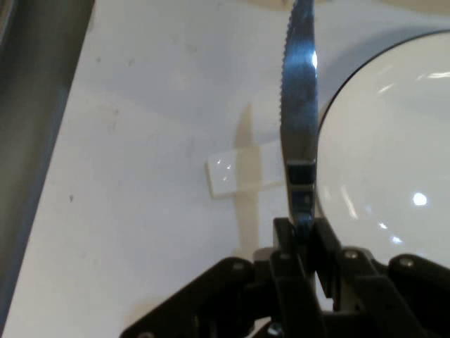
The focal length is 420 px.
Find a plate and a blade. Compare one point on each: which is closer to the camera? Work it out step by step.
Plate: pixel (383, 160), depth ≈ 30.4 cm
Blade: pixel (299, 128), depth ≈ 15.3 cm
Depths: 15.3 < 30.4
Answer: blade
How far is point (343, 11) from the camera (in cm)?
33.7
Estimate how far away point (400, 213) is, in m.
0.298
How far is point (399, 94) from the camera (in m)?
0.304
